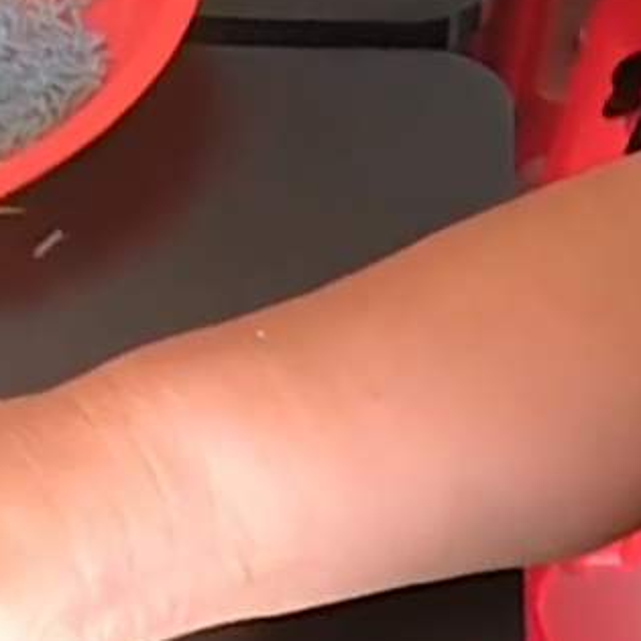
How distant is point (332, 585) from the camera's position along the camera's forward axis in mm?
282

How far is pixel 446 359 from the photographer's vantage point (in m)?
0.278

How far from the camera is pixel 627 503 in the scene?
0.305 meters

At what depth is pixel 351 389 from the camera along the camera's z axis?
0.871ft

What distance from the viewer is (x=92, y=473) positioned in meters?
0.228

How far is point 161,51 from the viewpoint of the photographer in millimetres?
429

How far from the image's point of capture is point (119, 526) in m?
0.229

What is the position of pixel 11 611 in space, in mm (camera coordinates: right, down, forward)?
(-50, 47, 211)

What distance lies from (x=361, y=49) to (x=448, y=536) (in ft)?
0.763

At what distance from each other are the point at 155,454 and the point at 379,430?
1.97 inches

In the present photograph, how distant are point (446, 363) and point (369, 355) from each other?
1.6cm

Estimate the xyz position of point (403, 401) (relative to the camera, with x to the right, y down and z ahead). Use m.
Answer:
(0.016, 0.016, 0.268)

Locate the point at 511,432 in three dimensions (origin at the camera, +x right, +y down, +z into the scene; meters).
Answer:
(0.039, 0.023, 0.281)

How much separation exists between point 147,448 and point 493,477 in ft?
0.273

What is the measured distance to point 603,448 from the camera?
11.44 inches

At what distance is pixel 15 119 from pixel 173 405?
218 mm

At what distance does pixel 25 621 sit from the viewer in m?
0.215
